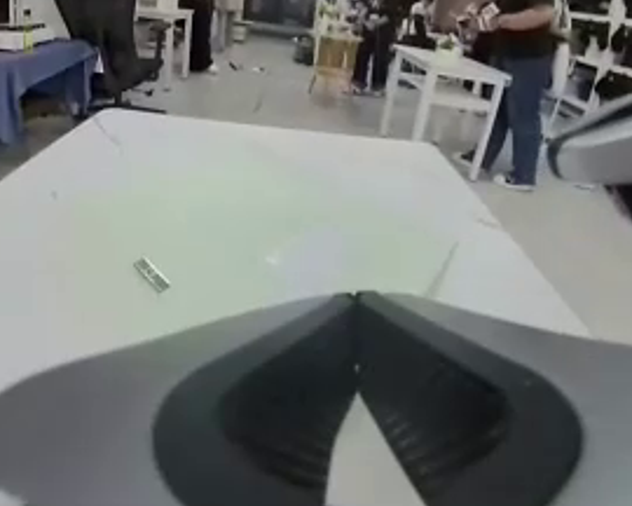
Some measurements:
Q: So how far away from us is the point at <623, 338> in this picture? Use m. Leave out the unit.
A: 1.330
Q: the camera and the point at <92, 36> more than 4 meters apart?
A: no
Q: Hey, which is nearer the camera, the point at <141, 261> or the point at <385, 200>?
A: point at <141, 261>
